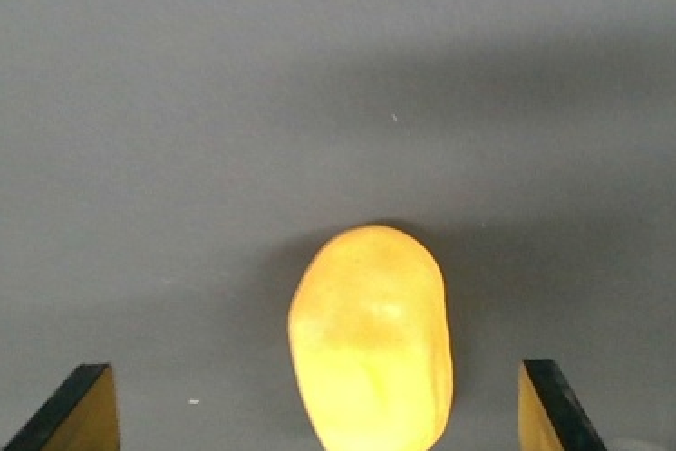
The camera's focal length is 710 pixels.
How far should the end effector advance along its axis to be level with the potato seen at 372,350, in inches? ~2.7 in
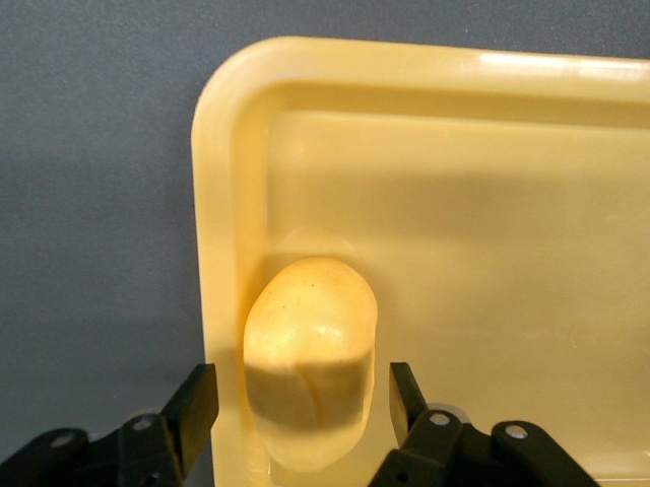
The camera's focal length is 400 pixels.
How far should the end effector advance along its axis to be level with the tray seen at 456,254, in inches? ~1.1 in
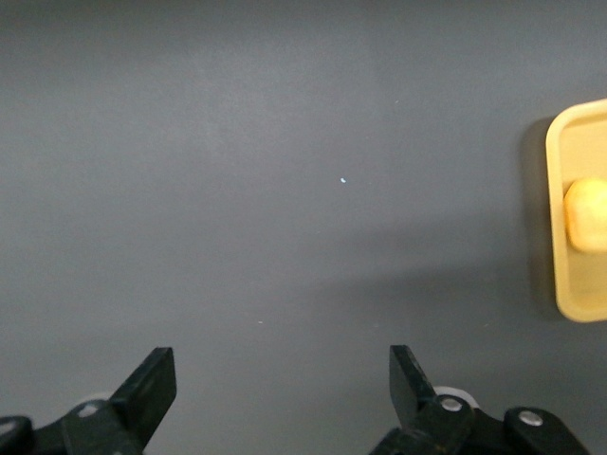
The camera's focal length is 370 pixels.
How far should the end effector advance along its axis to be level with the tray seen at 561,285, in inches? ~11.1 in
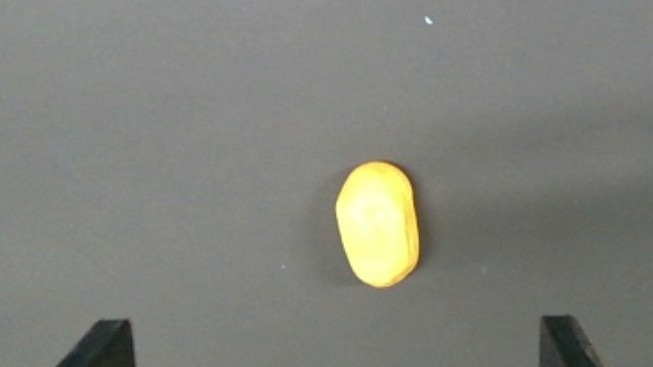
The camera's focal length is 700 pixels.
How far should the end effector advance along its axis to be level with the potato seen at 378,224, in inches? ~12.7 in
